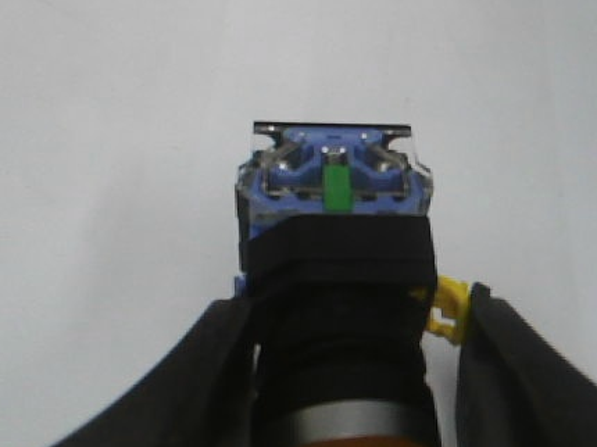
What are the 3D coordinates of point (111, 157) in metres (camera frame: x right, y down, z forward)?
(-0.052, -0.018, 0.194)

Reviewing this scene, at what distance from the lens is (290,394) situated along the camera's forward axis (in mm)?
103

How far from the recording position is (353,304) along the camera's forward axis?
11.0 centimetres

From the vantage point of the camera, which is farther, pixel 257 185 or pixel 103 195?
pixel 103 195

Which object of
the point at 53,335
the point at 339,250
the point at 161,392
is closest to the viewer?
the point at 161,392

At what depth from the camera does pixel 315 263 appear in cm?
11.1

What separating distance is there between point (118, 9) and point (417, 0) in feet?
0.315

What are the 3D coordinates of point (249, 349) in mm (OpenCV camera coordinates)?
(-8, 21, 115)

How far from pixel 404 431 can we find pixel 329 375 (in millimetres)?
13

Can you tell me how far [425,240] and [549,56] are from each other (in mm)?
117

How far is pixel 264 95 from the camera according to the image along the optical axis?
201mm

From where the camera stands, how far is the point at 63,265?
179 mm

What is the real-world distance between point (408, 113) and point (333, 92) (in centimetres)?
2.3

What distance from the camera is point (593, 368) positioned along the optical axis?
0.154 meters

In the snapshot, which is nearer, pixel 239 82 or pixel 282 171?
pixel 282 171

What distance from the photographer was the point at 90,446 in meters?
0.076

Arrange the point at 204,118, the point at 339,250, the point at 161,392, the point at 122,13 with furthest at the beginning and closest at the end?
the point at 122,13 > the point at 204,118 > the point at 339,250 > the point at 161,392

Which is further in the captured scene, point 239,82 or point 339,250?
point 239,82

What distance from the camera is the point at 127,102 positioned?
0.667 feet

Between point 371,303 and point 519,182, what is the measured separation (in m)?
0.087

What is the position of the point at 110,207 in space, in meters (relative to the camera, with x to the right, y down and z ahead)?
(-0.050, -0.004, 0.186)

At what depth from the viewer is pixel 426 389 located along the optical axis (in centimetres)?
10.6

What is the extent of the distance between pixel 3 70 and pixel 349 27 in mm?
105
